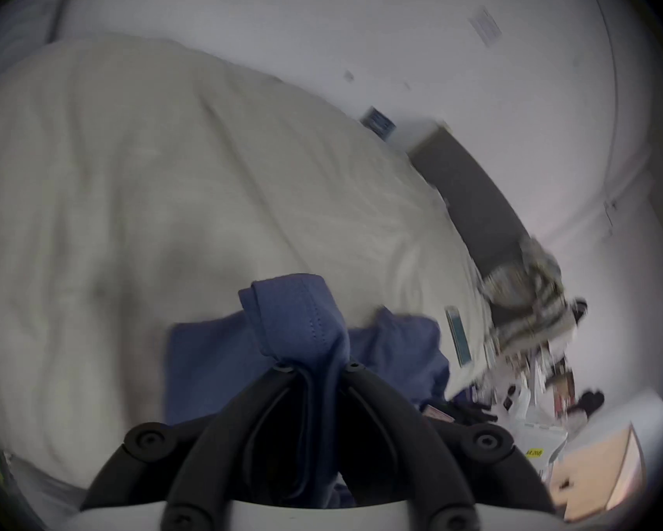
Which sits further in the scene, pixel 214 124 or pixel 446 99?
pixel 446 99

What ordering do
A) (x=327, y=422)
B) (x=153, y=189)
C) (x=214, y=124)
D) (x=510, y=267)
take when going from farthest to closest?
(x=510, y=267) > (x=214, y=124) > (x=153, y=189) > (x=327, y=422)

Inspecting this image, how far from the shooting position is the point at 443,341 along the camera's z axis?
475 millimetres

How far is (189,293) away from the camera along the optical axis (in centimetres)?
19.9

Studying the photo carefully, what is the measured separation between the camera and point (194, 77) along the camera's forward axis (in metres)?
0.368

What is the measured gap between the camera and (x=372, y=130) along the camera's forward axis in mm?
1072

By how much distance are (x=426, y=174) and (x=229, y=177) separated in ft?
3.389

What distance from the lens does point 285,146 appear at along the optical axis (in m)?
0.437

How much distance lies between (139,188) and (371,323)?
1.273 feet

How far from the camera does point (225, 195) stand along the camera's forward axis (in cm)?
28.2

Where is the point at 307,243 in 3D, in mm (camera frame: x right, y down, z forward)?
(-38, -35, 343)

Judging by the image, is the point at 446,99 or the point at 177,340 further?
the point at 446,99

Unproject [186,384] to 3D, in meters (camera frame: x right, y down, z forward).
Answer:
(-0.126, 0.108, 0.151)

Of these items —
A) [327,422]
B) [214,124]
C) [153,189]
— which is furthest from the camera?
[214,124]

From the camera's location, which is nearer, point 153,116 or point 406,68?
point 153,116

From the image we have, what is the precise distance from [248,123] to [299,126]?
18.3cm

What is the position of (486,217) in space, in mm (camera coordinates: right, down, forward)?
(640, -187, 757)

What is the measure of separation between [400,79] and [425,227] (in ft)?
2.648

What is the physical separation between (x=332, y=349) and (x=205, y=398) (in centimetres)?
14.3

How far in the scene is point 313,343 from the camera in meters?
0.101

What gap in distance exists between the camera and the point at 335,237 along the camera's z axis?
39.3 cm

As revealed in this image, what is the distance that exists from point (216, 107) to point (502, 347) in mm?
1064

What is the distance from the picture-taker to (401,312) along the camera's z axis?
1.346 feet
